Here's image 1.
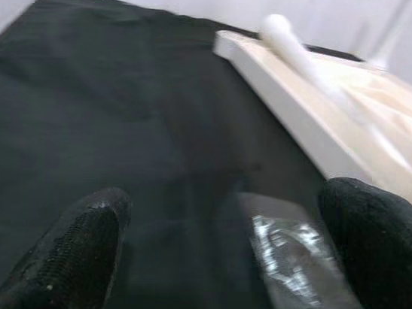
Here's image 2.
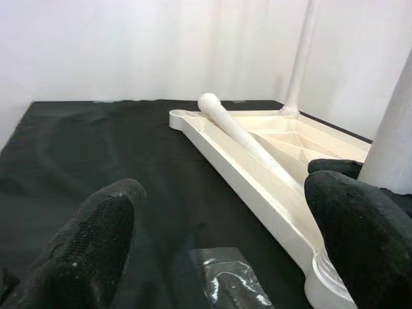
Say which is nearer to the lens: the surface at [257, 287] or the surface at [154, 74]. surface at [257, 287]
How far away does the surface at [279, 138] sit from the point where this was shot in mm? 576
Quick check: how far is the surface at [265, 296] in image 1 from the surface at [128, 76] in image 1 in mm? 267
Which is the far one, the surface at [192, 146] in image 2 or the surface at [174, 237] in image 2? surface at [192, 146] in image 2
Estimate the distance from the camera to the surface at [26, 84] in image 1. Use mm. 268
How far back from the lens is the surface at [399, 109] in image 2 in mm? 177
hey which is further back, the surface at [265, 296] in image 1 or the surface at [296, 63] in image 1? surface at [296, 63] in image 1
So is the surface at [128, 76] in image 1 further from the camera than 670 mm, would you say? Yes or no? no
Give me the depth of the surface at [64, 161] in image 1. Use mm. 207
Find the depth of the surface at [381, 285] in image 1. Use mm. 71
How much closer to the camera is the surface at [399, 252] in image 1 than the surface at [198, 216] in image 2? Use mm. 265
